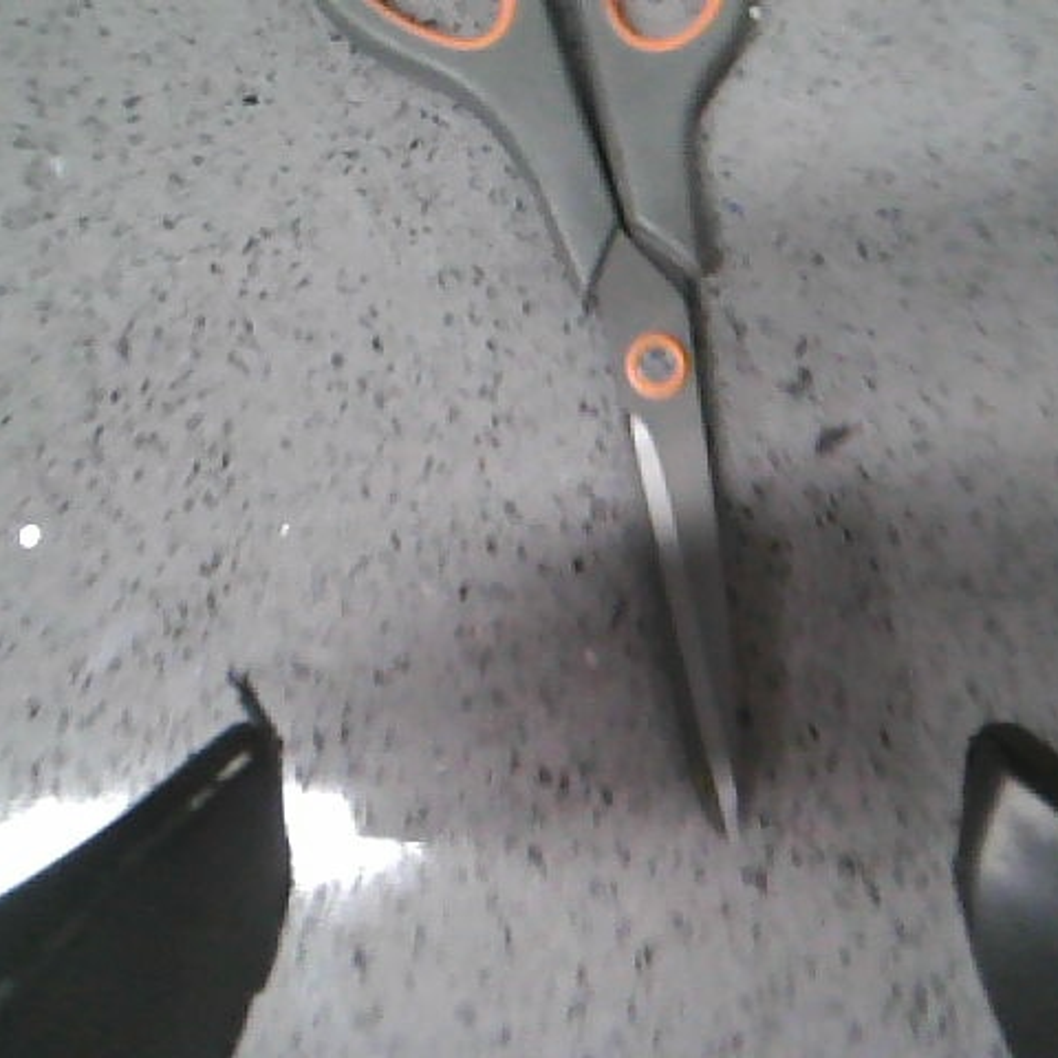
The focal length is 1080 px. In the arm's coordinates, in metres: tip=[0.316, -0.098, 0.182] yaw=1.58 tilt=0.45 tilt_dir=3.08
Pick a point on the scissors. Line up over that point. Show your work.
Scissors: pixel (594, 100)
Where the gripper would land: (627, 722)
Gap right in the image ≈ -0.003 m
Gap up in the image ≈ 0.111 m
Image right, in the arm's axes = (cos(yaw), sin(yaw)) = (cos(1.58), sin(1.58)) = (-0.009, 1.000)
Image up, in the arm's axes = (-sin(yaw), cos(yaw)) = (-1.000, -0.009)
Move = gap right · image right + gap up · image up = -0.003 · (-0.009, 1.000) + 0.111 · (-1.000, -0.009) = (-0.111, -0.004) m
Target = tip + move = (0.316, -0.098) + (-0.111, -0.004) = (0.205, -0.102) m
Length of the move = √((-0.111)² + (-0.004)²) = 0.111 m
Lined up before the move (within 0.02 m)? 0.111 ≥ 0.02, so no
